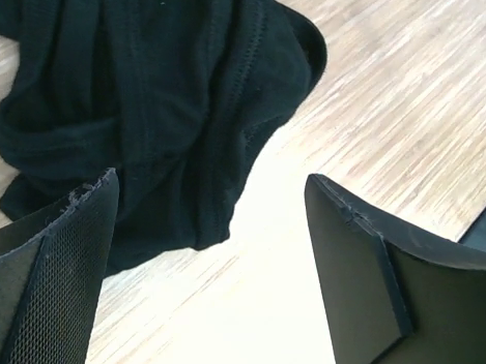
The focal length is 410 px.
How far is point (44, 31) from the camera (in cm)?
16.6
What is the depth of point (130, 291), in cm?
20.8
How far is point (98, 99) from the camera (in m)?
0.18
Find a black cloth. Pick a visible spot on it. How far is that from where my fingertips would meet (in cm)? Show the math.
Where the fingertips would meet: pixel (214, 178), depth ≈ 14.9 cm
Black cloth: pixel (164, 66), depth ≈ 17.6 cm
Forward = object depth − fingertip depth = 17.6 − 14.9 = 2.7 cm
Right of the fingertips ≈ -2.2 cm
Down from the fingertips ≈ -4.5 cm
Total distance = √(forward² + right² + down²) = √(2.7² + (-2.2)² + (-4.5)²) = 5.7 cm
